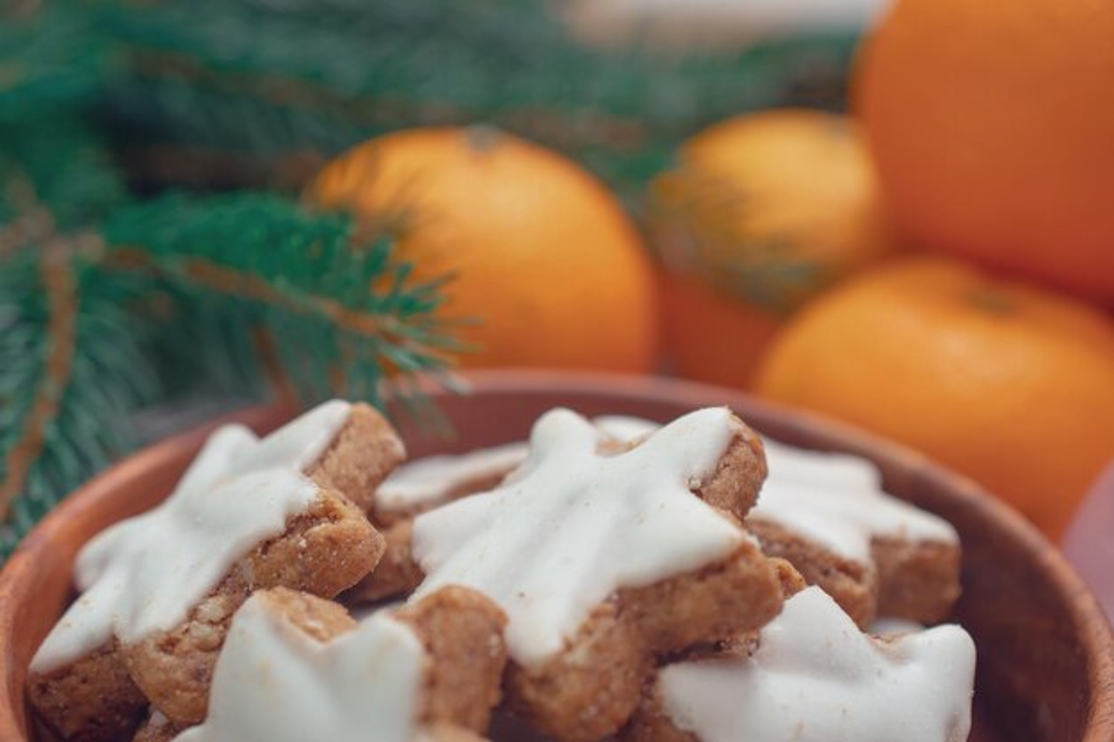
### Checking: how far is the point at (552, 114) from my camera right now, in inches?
17.1 inches

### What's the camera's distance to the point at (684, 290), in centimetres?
43.7 centimetres

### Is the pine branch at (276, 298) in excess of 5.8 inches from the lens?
yes

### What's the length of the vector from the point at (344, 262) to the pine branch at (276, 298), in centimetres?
1.6 centimetres

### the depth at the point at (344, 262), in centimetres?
33.6 centimetres

